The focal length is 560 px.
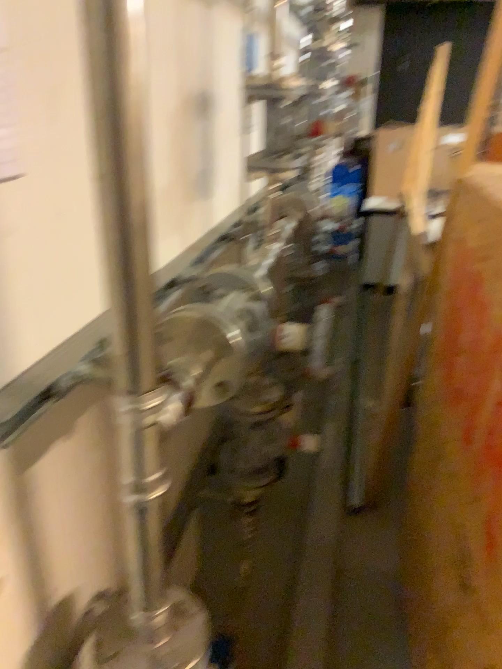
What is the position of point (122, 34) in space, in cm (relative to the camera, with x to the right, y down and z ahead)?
(-14, -32, 62)

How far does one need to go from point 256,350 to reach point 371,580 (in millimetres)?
1449

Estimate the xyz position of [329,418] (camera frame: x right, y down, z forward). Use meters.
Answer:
(0.40, 0.46, 2.82)

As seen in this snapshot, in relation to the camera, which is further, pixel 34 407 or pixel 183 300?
pixel 183 300

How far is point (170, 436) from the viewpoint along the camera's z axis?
142cm

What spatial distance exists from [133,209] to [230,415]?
0.83 metres

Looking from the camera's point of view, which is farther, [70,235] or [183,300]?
[183,300]

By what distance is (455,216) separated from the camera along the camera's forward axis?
135 centimetres

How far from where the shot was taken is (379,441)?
7.84 ft

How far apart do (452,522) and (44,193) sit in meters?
0.97

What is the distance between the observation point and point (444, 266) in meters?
1.36

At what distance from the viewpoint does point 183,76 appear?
136cm

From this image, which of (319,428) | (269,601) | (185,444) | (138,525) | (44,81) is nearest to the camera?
(44,81)

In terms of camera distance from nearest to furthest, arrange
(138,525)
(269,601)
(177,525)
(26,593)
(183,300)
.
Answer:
1. (26,593)
2. (183,300)
3. (138,525)
4. (177,525)
5. (269,601)

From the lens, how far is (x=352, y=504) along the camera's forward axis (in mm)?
2426

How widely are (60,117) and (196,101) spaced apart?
0.79 meters

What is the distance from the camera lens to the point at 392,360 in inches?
83.6

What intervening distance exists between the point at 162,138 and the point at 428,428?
3.06ft

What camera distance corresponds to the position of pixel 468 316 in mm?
1172

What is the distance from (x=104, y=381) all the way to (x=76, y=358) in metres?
0.07

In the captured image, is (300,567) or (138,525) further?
(300,567)

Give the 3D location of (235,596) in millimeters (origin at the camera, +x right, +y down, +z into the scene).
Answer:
(-51, 937, 1949)

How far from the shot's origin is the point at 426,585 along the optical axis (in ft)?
4.25
